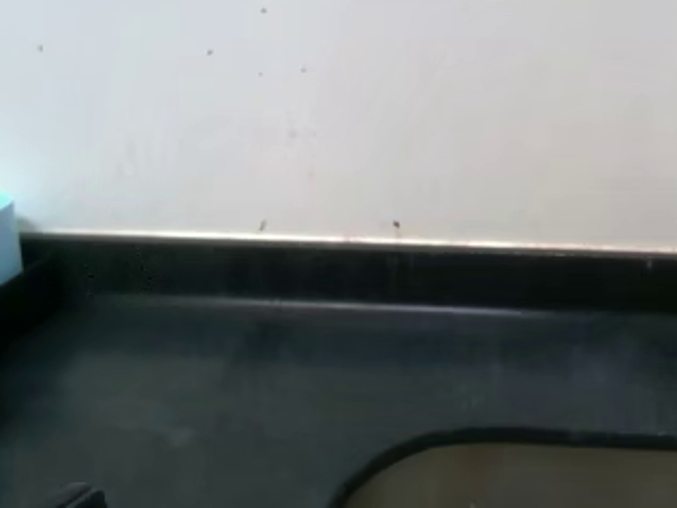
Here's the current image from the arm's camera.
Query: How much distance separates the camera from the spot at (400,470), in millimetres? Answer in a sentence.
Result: The spot at (400,470) has a depth from the camera of 347 millimetres.
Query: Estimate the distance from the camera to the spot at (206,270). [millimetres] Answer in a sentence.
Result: The spot at (206,270) lies at roughly 537 millimetres from the camera.
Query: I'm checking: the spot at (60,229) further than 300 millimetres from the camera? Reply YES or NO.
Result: YES.
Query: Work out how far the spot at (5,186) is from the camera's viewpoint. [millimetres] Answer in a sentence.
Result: The spot at (5,186) sits 565 millimetres from the camera.
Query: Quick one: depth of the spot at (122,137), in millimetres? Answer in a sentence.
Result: The distance from the camera to the spot at (122,137) is 528 millimetres.
